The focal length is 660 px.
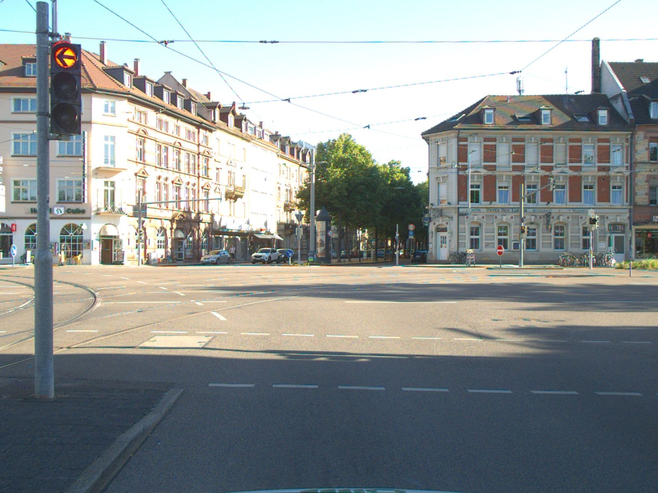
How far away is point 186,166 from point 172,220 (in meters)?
6.57

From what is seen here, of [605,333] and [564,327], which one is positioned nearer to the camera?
[605,333]

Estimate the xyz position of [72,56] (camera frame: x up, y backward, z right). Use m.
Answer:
(1.66, -6.04, -2.35)

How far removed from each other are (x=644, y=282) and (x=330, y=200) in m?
44.3

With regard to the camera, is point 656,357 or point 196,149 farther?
point 196,149

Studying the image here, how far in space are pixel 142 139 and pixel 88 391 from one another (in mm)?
57995

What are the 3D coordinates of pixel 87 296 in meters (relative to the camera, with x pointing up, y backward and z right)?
(-1.28, -17.85, -6.52)

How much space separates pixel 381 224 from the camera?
262ft

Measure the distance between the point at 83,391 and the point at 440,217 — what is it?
54.2 m

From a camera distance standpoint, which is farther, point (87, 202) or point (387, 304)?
point (87, 202)

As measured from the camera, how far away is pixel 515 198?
5820 centimetres

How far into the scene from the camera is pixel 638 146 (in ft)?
192

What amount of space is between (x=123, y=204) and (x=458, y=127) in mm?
30066

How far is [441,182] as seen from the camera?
195 ft

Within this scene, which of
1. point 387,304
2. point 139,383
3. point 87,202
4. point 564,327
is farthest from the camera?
point 87,202

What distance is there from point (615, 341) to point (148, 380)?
764 centimetres

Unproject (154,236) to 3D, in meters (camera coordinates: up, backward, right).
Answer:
(0.92, -63.24, -16.74)

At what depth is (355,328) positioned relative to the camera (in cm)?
1143

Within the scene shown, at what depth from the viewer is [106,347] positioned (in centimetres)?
903

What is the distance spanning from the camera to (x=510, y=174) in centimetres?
5805

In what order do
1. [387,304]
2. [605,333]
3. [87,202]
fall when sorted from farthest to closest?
1. [87,202]
2. [387,304]
3. [605,333]

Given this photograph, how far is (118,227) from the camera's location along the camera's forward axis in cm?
5803

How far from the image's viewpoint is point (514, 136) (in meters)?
58.3
